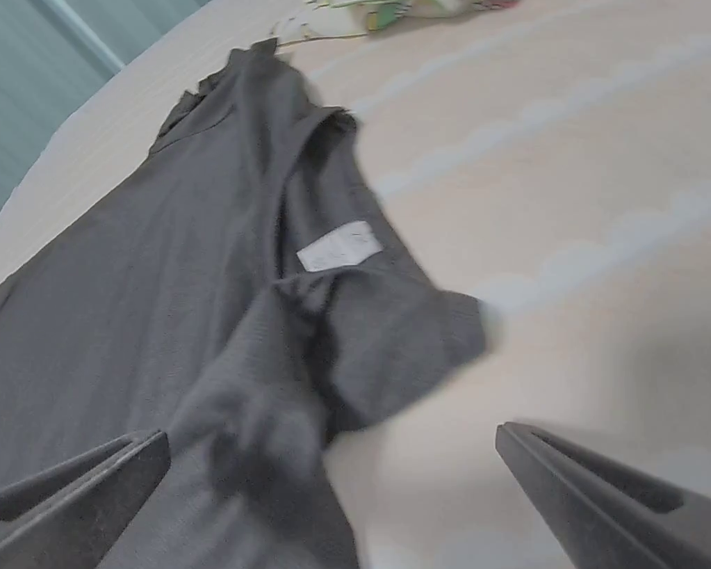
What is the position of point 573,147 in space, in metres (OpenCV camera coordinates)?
(0.095, -0.057, 0.137)

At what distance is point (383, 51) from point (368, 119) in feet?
0.26

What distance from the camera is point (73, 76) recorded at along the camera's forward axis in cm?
119.3

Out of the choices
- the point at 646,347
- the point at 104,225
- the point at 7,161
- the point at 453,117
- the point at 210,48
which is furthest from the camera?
the point at 7,161

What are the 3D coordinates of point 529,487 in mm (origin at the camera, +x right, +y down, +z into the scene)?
(43, 50, 78)

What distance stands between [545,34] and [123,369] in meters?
0.33

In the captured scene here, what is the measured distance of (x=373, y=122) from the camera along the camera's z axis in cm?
19.9

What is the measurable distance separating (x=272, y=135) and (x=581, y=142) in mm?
173

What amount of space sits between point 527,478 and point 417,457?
0.126 ft

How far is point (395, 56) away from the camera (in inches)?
8.90

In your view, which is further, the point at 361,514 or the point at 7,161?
the point at 7,161

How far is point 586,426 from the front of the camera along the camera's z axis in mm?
94

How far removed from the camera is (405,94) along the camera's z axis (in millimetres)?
200

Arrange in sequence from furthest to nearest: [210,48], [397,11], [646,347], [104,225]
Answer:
[210,48], [104,225], [397,11], [646,347]

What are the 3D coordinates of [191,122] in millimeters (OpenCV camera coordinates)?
(-150, -149, 291)

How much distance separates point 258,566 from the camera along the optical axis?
0.10 m

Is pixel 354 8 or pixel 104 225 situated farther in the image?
pixel 104 225

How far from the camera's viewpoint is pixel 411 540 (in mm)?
98

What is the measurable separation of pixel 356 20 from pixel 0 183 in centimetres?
245.7

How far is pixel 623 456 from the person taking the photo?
0.09 metres

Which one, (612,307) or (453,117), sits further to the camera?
(453,117)

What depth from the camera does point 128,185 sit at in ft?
1.01

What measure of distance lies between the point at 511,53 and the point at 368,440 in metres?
0.22
